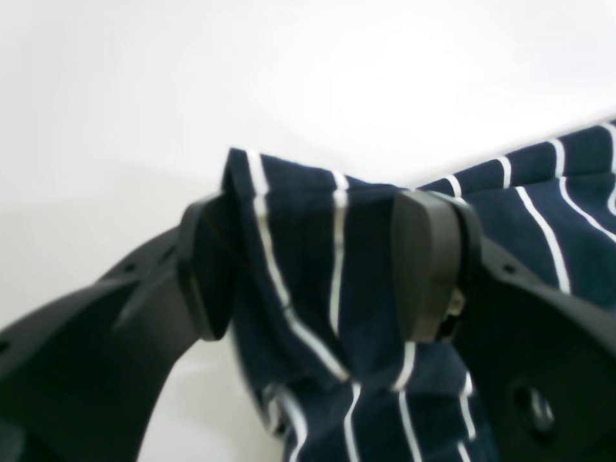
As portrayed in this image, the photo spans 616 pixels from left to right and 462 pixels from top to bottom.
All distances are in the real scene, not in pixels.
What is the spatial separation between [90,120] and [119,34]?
0.105 feet

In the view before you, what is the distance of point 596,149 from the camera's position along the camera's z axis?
14.7cm

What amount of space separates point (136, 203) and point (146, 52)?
55mm

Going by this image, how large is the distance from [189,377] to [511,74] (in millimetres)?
190

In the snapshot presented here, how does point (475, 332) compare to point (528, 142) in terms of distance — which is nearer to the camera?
point (475, 332)

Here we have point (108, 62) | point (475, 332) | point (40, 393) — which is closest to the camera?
point (40, 393)

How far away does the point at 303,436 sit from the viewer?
0.14 m

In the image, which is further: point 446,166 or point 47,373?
point 446,166

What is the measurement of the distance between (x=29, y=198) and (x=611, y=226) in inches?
9.15

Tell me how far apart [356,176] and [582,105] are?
0.365 ft

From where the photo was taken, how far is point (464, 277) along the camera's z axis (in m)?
0.08

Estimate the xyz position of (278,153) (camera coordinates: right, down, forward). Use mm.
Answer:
(-11, -31, 139)

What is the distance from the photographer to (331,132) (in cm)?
14.0

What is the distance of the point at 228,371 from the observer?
0.15 meters

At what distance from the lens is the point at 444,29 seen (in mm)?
138

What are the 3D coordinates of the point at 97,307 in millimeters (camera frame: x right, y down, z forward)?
(-38, 14, 65)

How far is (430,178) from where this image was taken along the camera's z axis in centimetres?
14.8

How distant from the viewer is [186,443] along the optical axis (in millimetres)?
155

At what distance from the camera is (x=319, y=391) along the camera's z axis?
0.14 meters

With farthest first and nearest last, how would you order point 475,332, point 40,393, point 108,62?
point 108,62, point 475,332, point 40,393

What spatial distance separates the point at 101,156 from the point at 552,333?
0.15 meters

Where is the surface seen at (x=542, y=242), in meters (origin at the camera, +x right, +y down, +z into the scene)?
(0.095, 0.005, 0.136)

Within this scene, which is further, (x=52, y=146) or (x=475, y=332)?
(x=52, y=146)
